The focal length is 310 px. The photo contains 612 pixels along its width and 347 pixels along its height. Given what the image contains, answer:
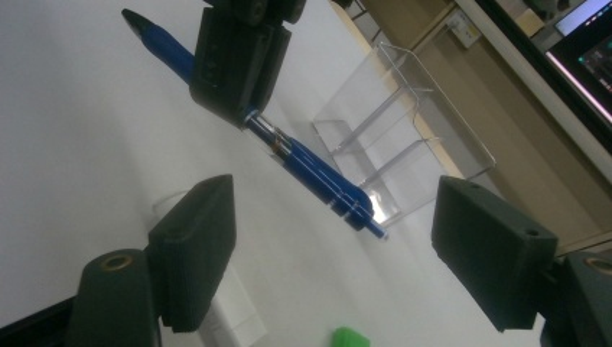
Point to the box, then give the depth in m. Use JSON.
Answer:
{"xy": [420, 138], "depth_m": 0.236}

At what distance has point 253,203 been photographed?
22.5 cm

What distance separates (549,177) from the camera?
4.493 ft

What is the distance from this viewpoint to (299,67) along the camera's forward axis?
0.364 m

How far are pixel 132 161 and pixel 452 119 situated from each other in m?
0.254

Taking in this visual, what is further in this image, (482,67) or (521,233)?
(482,67)

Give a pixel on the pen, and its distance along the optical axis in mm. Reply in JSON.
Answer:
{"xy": [318, 174], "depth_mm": 135}

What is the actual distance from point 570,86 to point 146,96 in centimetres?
119.1

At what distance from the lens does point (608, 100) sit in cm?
131.0

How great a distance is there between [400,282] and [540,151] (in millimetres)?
1478

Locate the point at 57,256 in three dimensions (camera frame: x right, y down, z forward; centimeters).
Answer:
(-11.6, 3.8, 14.5)

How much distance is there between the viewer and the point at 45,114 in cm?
17.6

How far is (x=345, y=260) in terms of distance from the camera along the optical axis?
24.4 cm

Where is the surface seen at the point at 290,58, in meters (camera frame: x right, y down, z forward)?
(-0.016, -0.135, 0.363)

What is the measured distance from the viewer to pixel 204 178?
21.2 cm

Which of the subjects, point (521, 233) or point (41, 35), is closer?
point (521, 233)

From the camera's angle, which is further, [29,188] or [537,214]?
[537,214]

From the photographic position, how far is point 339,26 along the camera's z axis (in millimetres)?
504

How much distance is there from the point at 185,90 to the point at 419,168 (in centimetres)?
19.2
